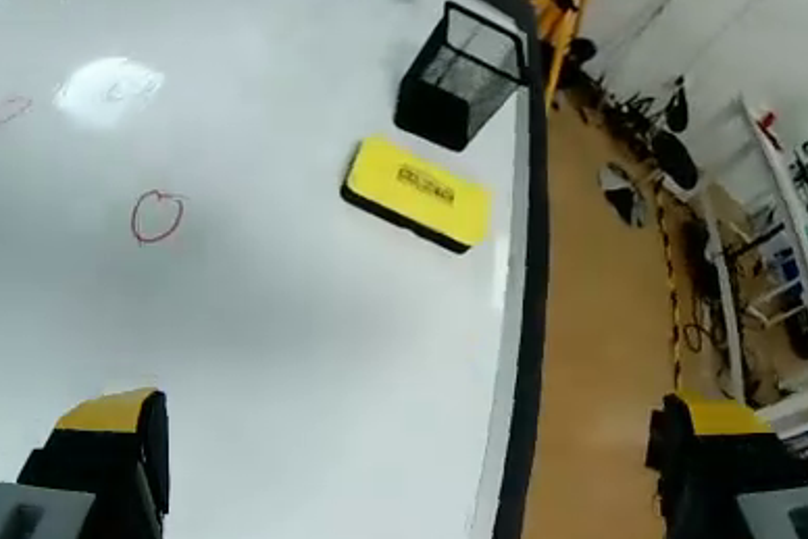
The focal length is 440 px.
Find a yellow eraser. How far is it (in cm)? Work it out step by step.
Location: (392, 184)
Opposite edges: (353, 163), (486, 228)
Span in pixels = √((486 − 353)² + (228 − 163)²) = 148 px
True span ≈ 10.9 cm
Depth = focal length × true span ÷ span in pixels = 440 × 10.9 ÷ 148 = 32.4 cm
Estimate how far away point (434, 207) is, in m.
0.317
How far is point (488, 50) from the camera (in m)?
0.375
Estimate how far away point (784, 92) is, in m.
2.113
